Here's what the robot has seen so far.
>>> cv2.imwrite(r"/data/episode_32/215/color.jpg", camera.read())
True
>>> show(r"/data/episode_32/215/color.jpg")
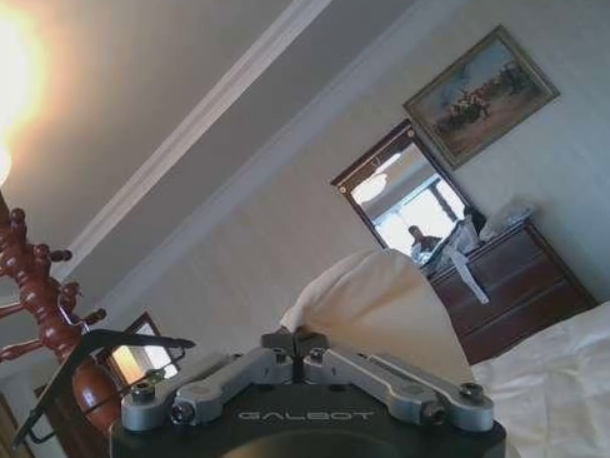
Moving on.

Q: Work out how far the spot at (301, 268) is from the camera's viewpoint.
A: 4.13m
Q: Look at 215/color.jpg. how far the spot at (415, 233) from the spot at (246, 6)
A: 1.99m
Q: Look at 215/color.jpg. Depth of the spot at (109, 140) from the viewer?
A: 2.86m
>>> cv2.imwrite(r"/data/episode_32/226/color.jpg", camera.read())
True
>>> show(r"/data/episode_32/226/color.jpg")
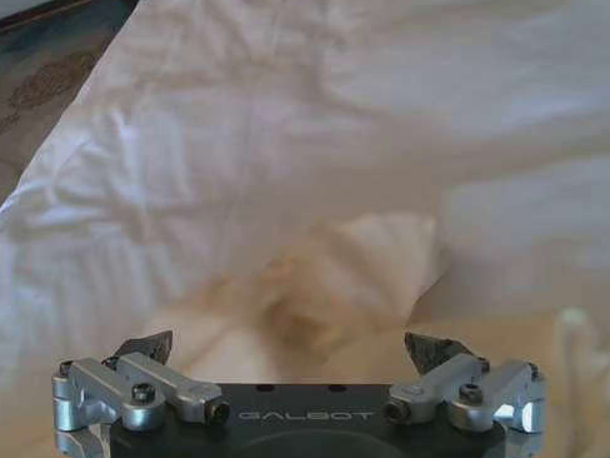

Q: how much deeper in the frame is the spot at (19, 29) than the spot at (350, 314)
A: 3.23m
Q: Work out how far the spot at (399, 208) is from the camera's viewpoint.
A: 0.49m
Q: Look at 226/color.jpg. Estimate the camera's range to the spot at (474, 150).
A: 0.50m
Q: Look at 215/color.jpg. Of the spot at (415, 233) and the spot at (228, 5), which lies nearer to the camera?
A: the spot at (228, 5)
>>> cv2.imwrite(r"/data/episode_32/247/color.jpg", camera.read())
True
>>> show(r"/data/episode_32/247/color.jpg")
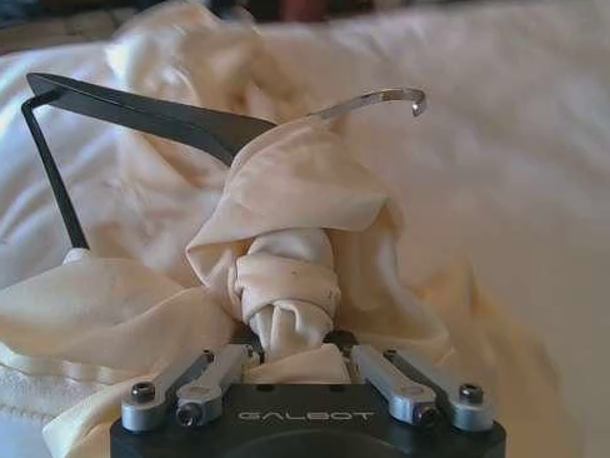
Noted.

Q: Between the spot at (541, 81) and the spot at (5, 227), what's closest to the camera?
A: the spot at (5, 227)
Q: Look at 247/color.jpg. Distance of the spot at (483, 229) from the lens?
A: 0.39m
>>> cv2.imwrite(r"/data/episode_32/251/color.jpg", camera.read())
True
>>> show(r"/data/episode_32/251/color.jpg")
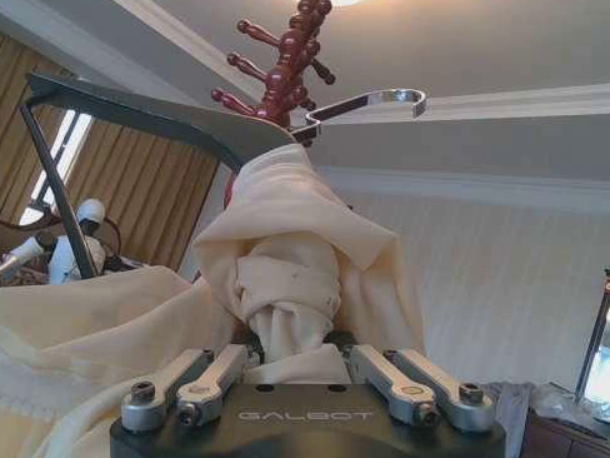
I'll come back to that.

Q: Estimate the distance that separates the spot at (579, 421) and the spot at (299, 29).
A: 2.72m
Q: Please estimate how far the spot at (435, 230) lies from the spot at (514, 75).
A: 1.70m
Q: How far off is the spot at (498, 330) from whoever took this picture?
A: 3.67m
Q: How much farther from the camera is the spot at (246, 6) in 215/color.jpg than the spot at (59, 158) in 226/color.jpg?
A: 1.86m
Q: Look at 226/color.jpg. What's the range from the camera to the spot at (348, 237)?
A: 0.42m
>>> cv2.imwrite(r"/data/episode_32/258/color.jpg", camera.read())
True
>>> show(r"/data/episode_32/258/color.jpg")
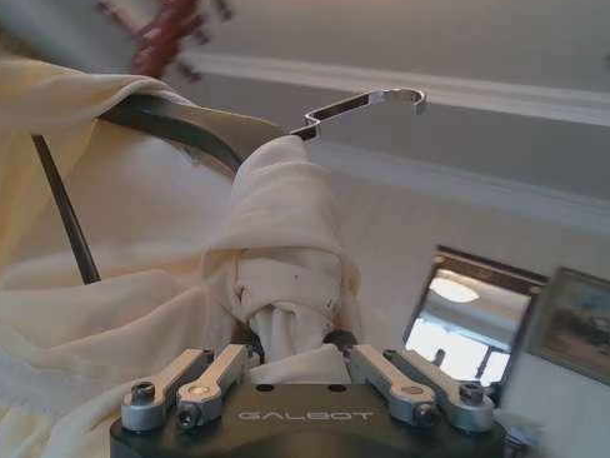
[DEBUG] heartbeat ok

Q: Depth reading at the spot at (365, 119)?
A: 3.63m
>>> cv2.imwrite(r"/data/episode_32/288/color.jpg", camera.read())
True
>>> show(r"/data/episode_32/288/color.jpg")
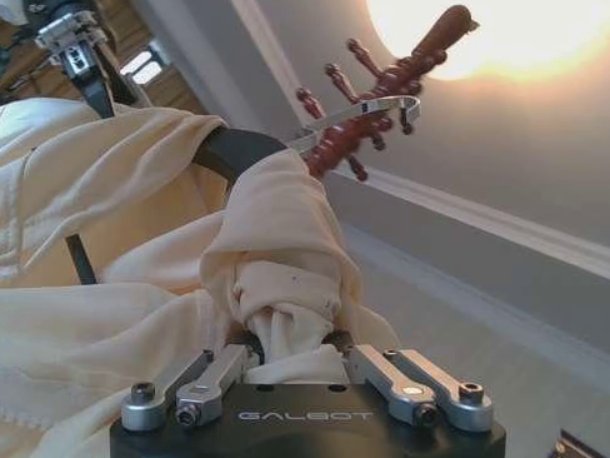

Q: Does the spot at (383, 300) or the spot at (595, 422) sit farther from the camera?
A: the spot at (383, 300)
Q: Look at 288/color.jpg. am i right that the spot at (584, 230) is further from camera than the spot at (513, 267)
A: no
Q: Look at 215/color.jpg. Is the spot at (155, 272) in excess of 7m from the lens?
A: no
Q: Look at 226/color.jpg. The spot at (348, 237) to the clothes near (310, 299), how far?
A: 0.06m
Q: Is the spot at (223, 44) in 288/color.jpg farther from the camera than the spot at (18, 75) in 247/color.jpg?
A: yes
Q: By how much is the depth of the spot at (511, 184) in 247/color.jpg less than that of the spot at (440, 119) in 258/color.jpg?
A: 2.77m
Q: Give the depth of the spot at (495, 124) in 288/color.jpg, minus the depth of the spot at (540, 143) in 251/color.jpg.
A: -0.52m
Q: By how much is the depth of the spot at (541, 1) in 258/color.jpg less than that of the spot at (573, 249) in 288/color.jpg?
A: 0.78m
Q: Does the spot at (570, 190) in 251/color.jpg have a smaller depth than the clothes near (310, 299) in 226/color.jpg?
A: no
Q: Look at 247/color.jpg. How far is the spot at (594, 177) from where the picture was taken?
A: 0.46m
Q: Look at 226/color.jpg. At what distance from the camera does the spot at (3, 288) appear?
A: 0.56m
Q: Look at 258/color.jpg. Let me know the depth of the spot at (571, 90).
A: 2.65m
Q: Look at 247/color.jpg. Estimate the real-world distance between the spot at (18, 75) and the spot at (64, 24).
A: 3.36m
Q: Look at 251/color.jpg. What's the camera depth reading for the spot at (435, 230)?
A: 4.34m
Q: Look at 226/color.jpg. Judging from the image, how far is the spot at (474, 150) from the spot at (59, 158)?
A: 0.60m
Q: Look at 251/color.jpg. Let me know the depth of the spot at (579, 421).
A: 2.79m
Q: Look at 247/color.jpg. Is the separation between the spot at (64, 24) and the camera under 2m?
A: no
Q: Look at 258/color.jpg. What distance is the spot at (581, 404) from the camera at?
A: 3.05m
